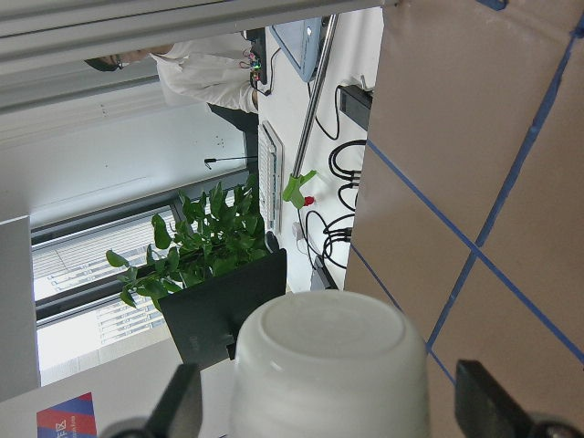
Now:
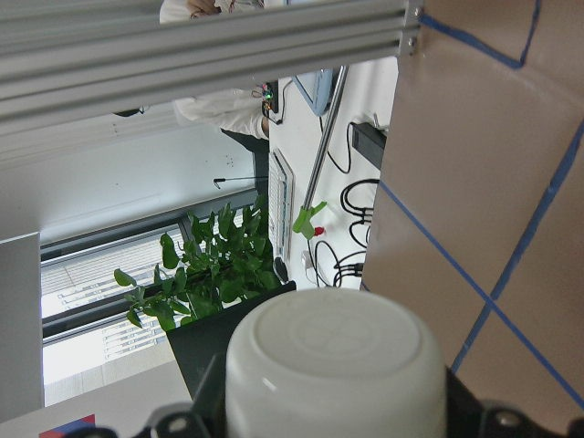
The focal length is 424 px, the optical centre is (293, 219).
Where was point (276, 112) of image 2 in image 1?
[264, 83]
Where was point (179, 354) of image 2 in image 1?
[172, 324]
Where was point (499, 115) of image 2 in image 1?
[483, 58]
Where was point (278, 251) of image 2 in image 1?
[269, 225]
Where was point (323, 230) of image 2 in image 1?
[313, 200]
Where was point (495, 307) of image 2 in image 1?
[480, 254]
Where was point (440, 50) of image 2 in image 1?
out of view
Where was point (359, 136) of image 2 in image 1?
[347, 98]
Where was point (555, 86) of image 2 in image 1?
[536, 23]
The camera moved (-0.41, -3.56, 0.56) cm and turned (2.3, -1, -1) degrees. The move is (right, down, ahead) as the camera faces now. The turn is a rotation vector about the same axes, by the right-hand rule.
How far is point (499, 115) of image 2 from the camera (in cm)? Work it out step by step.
In image 1: (483, 58)
Lens distortion: small
Corrected for the turn = (483, 58) rotated by (-2.3, 1, 1) degrees = (492, 79)
Disparity in y = 79 - 115 = -36 px
Pixels from centre = 79 - 219 = -140 px
Depth = (focal length * move down - pixels from centre * move ahead) / disparity = (424 * (-3.56) - (-140) * 0.56) / (-36) = (-1509.44 - (-78.4)) / (-36) = -1431.04 / (-36) = 39.8 cm
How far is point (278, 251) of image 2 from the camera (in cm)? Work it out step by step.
In image 1: (269, 225)
Lens distortion: small
Corrected for the turn = (269, 225) rotated by (-2.3, 1, 1) degrees = (276, 242)
Disparity in y = 242 - 251 = -9 px, too small to triangulate
Estimated depth ≈ 154.3 cm
